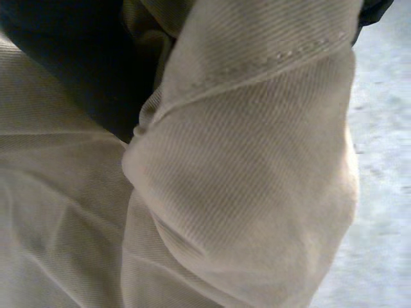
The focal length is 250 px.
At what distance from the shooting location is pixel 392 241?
517mm

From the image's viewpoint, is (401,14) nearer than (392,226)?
No

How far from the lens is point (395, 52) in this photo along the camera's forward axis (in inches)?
31.60

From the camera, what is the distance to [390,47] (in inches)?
31.97

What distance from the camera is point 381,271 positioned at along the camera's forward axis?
48.9cm

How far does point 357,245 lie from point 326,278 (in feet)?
0.331

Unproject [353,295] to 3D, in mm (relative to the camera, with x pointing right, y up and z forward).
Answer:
(279, -267, 464)

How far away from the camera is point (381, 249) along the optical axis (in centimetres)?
50.8

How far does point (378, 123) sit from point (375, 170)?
0.484 ft

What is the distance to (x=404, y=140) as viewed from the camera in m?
0.641

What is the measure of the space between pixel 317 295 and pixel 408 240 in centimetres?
24.2

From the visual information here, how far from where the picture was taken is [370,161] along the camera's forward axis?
601 mm

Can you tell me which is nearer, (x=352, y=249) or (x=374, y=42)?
(x=352, y=249)

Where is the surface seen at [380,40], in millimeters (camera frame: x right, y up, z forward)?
(585, 370, 828)

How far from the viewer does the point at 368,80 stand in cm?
73.1

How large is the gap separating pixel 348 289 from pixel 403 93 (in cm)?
57.8

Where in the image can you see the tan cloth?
[244,160]

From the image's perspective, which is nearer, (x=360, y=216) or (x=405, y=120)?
(x=360, y=216)
